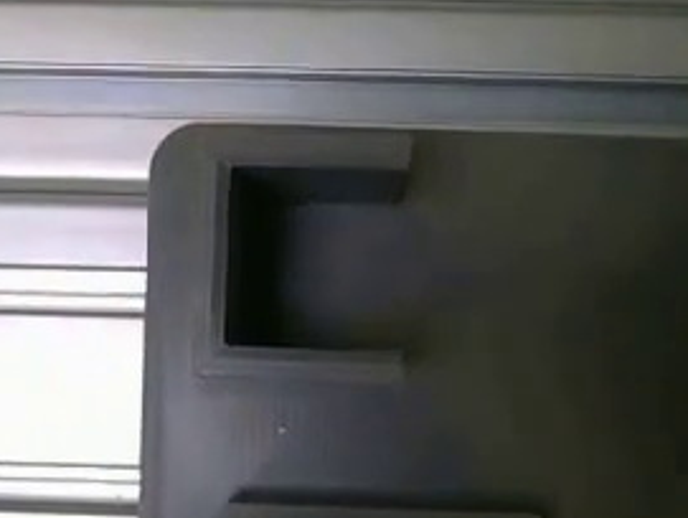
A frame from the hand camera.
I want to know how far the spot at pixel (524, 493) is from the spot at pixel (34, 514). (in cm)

9.7

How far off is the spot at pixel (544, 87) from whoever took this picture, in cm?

20.3

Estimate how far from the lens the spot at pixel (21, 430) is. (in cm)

19.7

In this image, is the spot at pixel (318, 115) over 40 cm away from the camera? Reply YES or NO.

NO

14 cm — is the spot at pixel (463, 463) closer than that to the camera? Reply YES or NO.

NO

